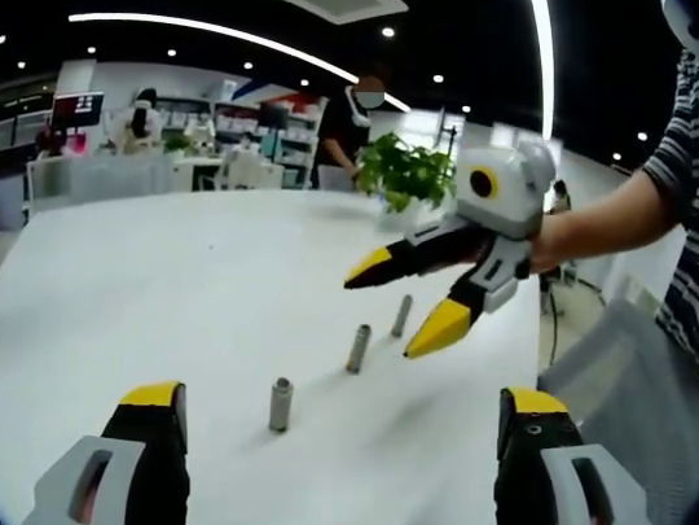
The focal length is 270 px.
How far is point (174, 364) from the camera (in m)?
0.217
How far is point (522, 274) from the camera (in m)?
0.194
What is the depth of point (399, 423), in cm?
21.8
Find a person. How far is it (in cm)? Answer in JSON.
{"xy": [347, 134], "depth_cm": 141.1}
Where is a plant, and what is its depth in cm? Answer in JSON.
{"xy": [405, 173], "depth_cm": 87.1}
